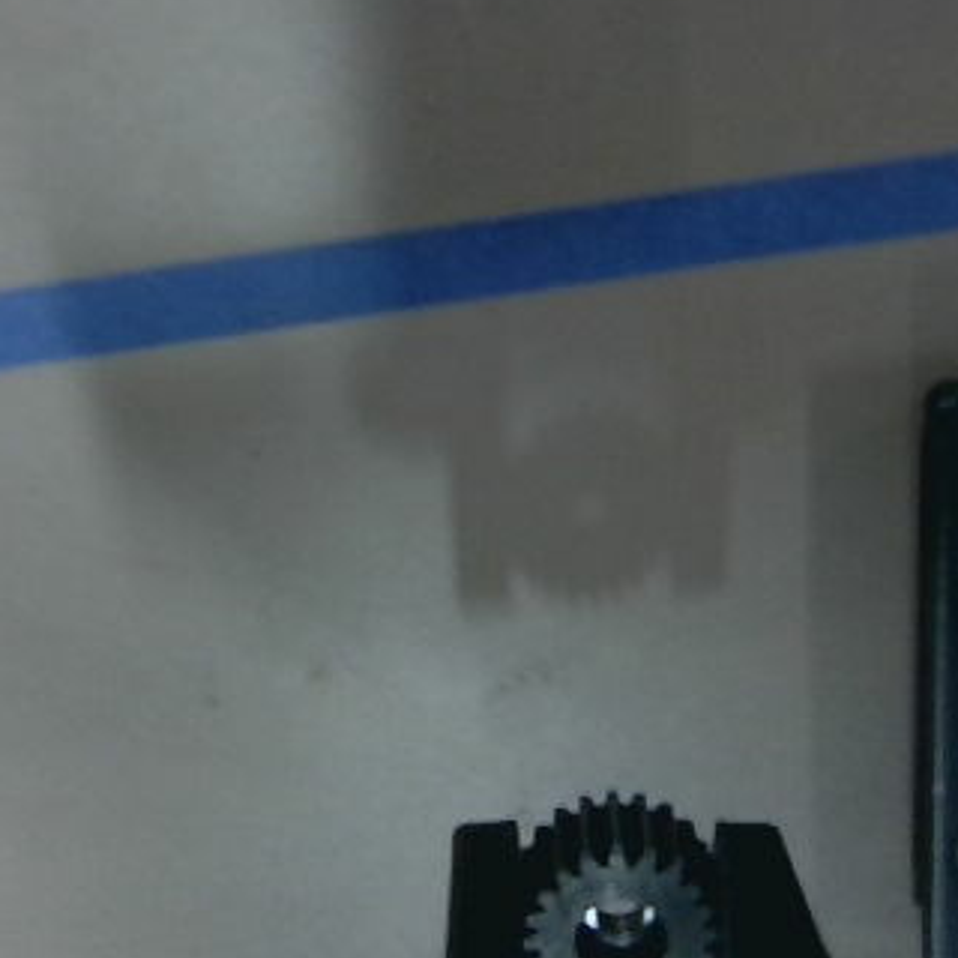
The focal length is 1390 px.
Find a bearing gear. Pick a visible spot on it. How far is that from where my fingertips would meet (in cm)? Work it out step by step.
Where the fingertips would meet: at (615, 910), depth ≈ 16.0 cm
Bearing gear: at (624, 917), depth ≈ 14.8 cm
Forward = object depth − fingertip depth = 14.8 − 16.0 = -1.2 cm
Right of the fingertips ≈ 0.0 cm
Down from the fingertips ≈ -0.4 cm
Total distance = √(forward² + right² + down²) = √((-1.2)² + 0.0² + (-0.4)²) = 1.3 cm
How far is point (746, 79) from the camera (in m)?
0.163
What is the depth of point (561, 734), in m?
0.193
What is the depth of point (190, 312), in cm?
16.9
